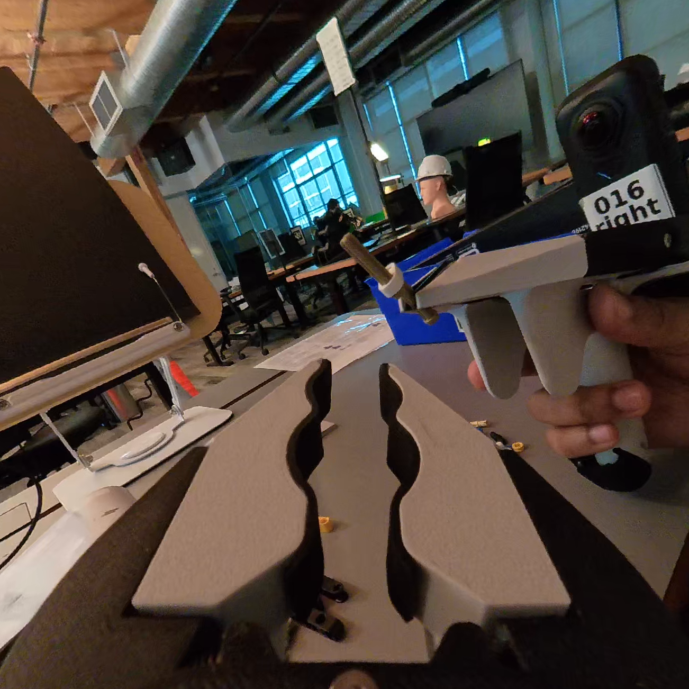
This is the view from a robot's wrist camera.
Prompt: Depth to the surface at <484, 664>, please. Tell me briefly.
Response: Looks like 5.0cm.

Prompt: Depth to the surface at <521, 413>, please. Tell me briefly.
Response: Somewhere near 33.2cm.

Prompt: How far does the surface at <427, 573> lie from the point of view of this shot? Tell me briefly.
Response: The camera is 6.3cm from the surface at <427, 573>.

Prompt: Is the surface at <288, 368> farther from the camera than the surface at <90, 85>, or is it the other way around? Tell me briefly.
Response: The surface at <90, 85>, I'd say.

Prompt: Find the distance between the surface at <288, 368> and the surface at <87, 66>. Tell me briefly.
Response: My estimate is 558.7cm.

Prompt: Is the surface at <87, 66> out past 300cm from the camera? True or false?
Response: True.

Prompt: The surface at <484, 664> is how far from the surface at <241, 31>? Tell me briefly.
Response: Estimated: 625.5cm.

